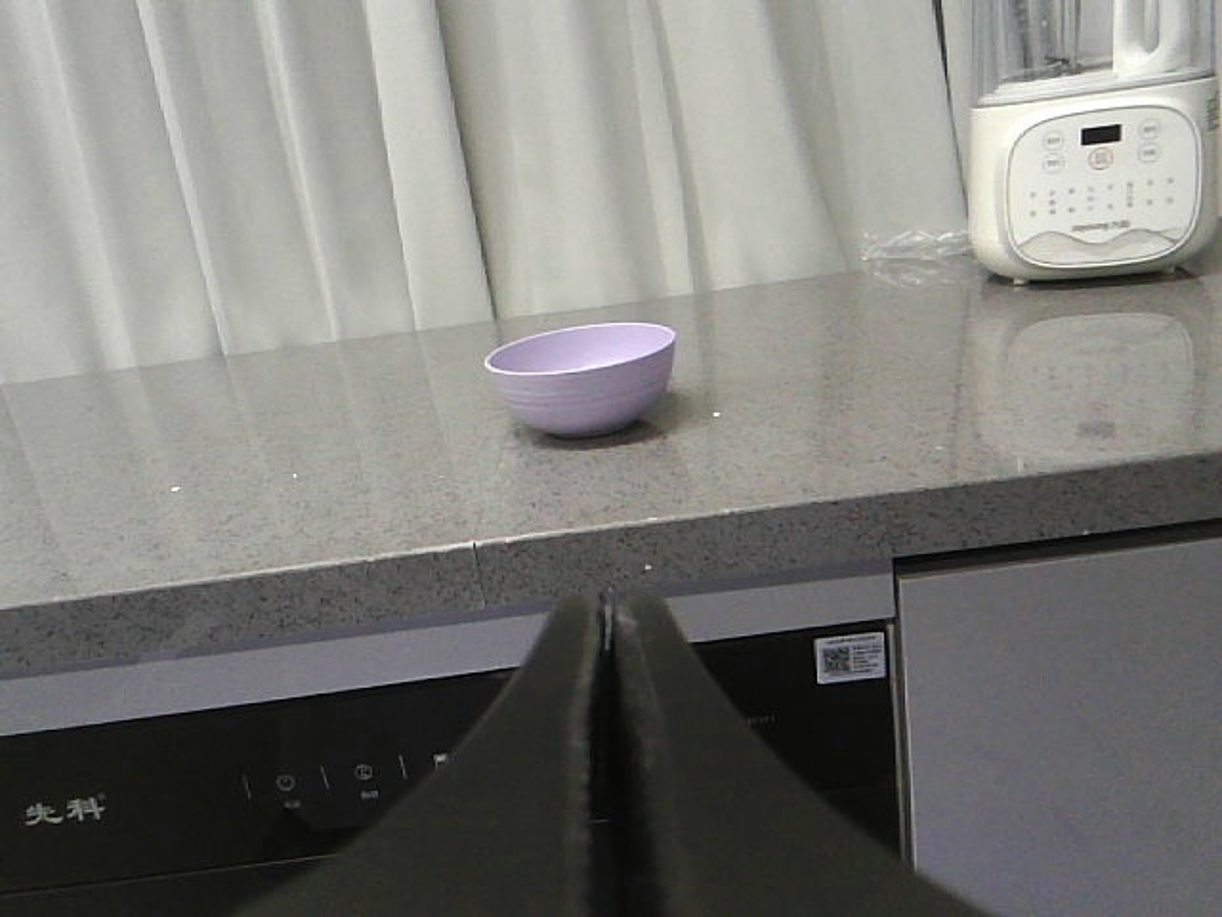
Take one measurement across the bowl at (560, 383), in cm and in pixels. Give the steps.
Physical size: about 11.5 cm
Edges: (498, 391), (670, 370)
Size in the image = sqrt((670 - 498)^2 + (391 - 370)^2) = 173 px
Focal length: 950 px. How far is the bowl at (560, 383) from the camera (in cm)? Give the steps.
Distance = focal length * physical size / size in the image = 950 * 11.5 / 173 = 63.2 cm
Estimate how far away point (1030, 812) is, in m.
0.58
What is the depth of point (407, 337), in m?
1.08
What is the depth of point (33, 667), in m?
0.53
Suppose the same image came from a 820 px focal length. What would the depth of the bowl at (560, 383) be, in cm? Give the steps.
Distance = focal length * physical size / size in the image = 820 * 11.5 / 173 = 54.5 cm
